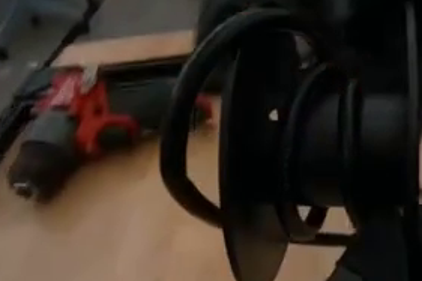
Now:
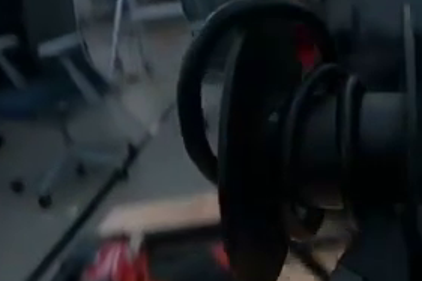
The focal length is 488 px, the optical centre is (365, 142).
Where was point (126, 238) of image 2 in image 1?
[80, 69]
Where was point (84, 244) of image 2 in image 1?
[36, 78]
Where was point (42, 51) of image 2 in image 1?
out of view
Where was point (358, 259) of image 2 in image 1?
on the gripper
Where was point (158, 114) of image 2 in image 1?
out of view
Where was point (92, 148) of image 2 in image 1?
out of view
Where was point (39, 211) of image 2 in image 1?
out of view
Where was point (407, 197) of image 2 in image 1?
on the gripper
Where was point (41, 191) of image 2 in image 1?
out of view
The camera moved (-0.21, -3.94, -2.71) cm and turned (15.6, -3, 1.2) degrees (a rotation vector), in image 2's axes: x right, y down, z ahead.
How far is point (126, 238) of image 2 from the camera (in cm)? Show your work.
Same point in image 1: (80, 69)
Lens distortion: small
With the camera's turn undone = (80, 69) rotated by (-15.6, 3, -1.2) degrees = (114, 208)
Shift in y = 208 - 238 = -30 px
Pixels from centre = 208 - 142 = 66 px
Depth = (focal length * move down - pixels from centre * move ahead) / shift = (488 * (-3.94) - 66 * (-2.71)) / (-30) = (-1922.72 - (-178.86)) / (-30) = -1743.86 / (-30) = 58.1 cm
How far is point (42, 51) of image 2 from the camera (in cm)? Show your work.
Same point in image 1: out of view, so can't triangulate
Estimated depth ≈ 239.7 cm
